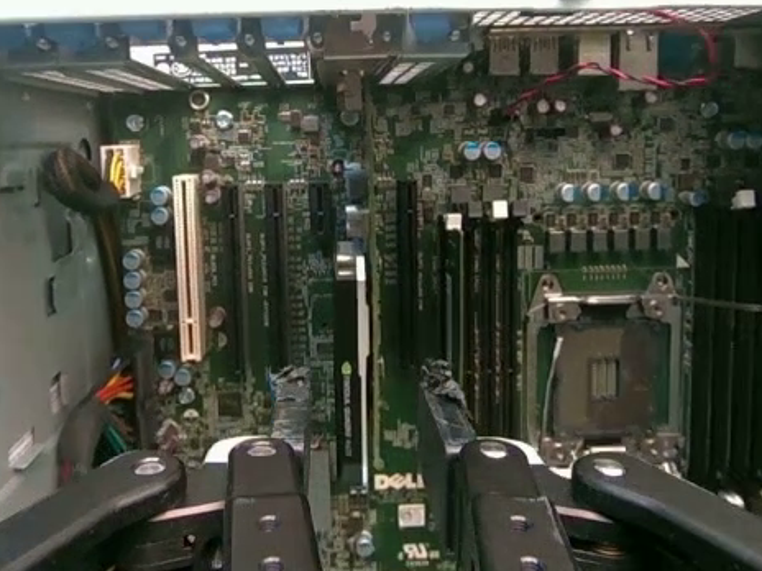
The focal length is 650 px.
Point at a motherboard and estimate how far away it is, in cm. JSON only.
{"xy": [513, 219], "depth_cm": 29.4}
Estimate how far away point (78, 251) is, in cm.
27.4
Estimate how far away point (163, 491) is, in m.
0.092
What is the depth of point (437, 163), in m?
0.306
